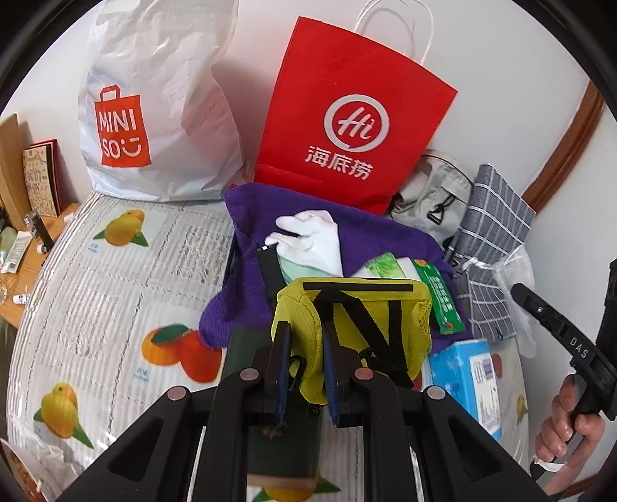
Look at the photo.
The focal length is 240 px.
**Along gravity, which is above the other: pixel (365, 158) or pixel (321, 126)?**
pixel (321, 126)

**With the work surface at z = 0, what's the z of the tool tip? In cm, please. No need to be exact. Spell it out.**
eleven centimetres

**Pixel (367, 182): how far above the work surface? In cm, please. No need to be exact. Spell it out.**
seven centimetres

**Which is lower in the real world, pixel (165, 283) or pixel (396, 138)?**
pixel (165, 283)

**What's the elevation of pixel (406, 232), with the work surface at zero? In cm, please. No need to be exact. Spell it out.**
three centimetres

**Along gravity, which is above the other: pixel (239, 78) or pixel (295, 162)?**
pixel (239, 78)

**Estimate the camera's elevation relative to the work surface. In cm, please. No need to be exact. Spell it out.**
twenty-three centimetres

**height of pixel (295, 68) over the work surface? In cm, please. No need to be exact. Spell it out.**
twenty centimetres

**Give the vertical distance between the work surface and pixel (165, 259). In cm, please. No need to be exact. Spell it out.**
zero centimetres

